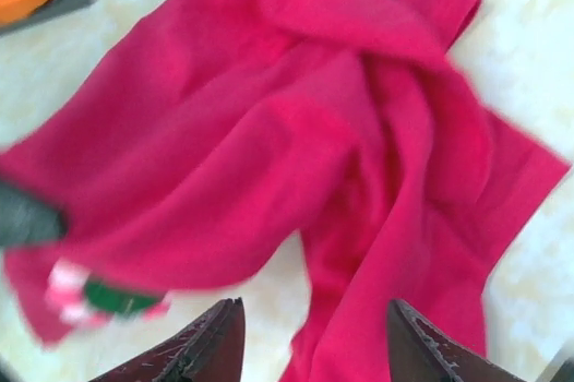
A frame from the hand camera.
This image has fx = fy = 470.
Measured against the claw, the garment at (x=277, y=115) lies left.
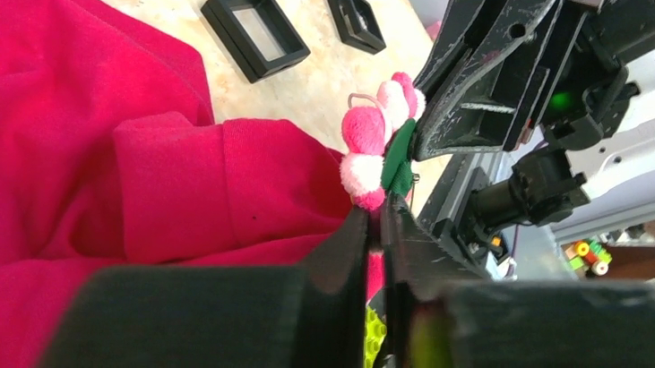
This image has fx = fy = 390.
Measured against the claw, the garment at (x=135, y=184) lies left.
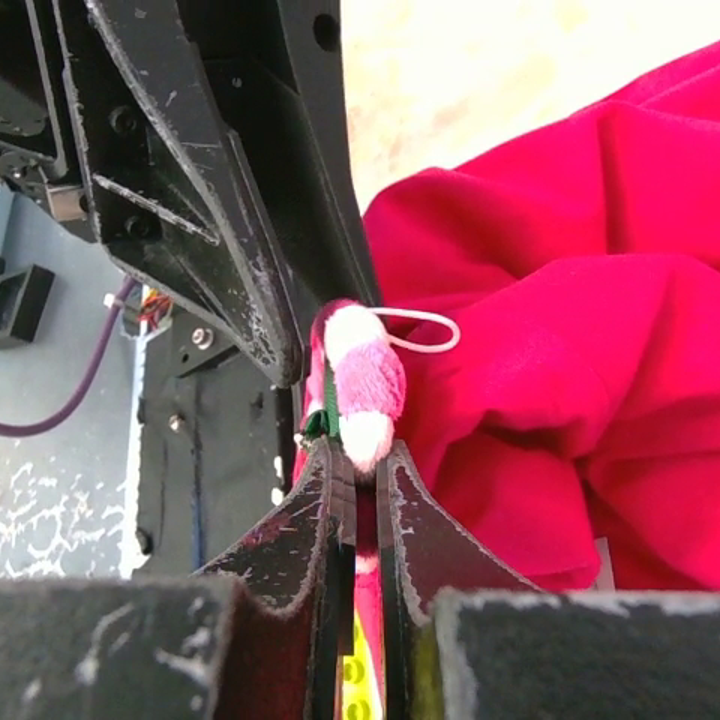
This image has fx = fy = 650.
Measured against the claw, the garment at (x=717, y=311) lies right.
